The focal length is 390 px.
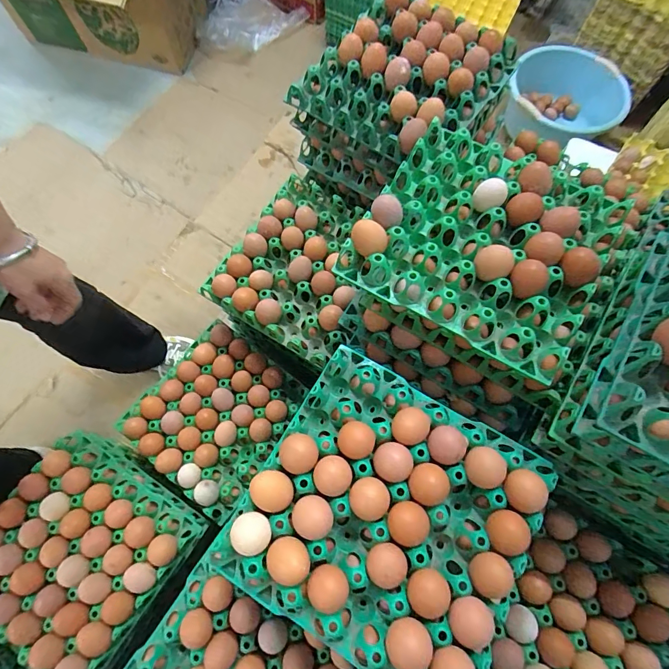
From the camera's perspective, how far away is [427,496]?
40.7 centimetres

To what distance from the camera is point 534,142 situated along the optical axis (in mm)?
734

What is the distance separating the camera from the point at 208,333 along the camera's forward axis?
805 millimetres

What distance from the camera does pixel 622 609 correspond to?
49.3 cm

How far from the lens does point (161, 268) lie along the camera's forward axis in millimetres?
1031

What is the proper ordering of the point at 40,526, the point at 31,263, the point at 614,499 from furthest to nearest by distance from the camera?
1. the point at 40,526
2. the point at 614,499
3. the point at 31,263

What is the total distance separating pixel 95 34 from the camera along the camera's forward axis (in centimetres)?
130.1

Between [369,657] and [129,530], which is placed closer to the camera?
[369,657]

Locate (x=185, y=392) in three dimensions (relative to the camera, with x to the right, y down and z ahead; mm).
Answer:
(-277, 109, 737)

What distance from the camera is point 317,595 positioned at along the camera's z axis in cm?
37.6

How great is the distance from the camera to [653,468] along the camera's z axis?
370 mm

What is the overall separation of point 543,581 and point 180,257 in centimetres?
101.1

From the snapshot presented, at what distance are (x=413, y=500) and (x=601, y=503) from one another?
0.29 meters

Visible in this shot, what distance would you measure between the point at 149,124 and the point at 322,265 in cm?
100.1

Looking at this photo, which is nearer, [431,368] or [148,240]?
[431,368]

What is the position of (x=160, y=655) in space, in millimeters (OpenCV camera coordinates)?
(-233, 430, 529)

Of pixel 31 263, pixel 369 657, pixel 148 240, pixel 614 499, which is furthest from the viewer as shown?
pixel 148 240

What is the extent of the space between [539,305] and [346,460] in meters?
0.27

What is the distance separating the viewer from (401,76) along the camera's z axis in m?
0.61

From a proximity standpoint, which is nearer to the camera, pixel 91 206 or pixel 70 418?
pixel 70 418

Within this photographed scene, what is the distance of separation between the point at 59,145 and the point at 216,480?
4.174 feet

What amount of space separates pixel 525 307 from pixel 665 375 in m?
0.15

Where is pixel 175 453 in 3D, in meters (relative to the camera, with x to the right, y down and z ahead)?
(-0.282, 0.211, 0.700)
